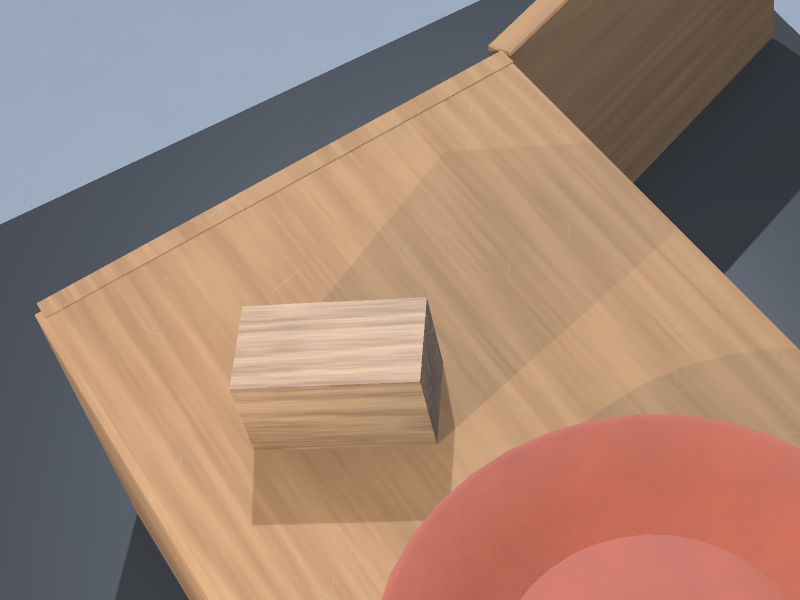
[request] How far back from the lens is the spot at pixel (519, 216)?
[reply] 0.820 m.
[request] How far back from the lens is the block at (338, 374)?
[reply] 0.725 m.
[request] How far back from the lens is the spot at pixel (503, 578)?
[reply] 0.697 m.
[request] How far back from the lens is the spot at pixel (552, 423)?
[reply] 0.747 m.
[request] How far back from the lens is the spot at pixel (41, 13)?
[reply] 2.540 m.
